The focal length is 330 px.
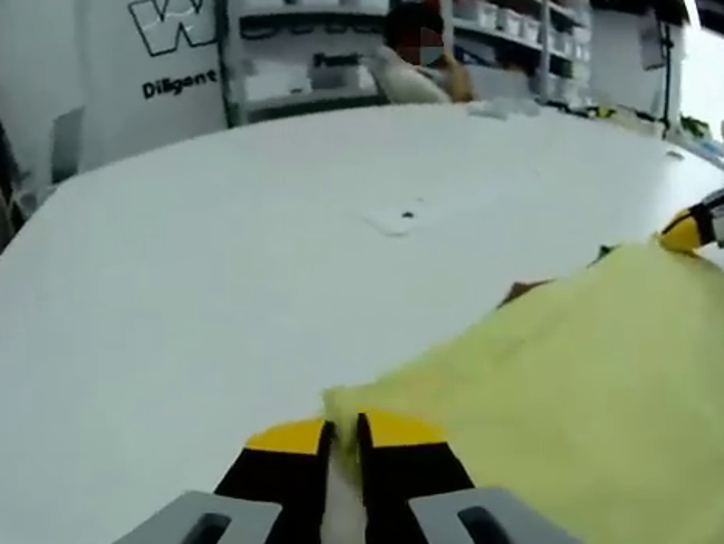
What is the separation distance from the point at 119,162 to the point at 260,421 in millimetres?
721

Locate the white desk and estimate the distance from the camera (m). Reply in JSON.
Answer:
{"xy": [223, 248], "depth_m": 0.241}

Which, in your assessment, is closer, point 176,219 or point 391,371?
point 391,371

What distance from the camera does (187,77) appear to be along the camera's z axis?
1706 mm

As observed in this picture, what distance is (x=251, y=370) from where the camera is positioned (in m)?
0.149

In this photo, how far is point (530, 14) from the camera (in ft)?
8.087

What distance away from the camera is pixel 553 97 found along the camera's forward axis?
9.748 ft

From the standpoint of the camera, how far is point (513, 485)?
89mm

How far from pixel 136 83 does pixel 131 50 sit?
0.244 m

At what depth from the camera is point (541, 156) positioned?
1.506 ft

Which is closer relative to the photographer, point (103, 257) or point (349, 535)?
point (349, 535)

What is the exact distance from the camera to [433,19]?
1010 mm

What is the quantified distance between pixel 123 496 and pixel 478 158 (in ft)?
1.637

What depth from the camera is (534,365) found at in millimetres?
138

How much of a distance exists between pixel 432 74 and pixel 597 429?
1357mm

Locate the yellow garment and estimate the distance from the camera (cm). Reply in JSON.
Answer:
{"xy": [597, 406], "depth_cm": 11.5}

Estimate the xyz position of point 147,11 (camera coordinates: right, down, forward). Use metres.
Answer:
(-1.354, -1.688, 1.284)

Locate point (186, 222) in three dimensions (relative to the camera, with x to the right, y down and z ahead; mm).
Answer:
(-169, -48, 284)

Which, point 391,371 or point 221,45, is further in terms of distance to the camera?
point 221,45
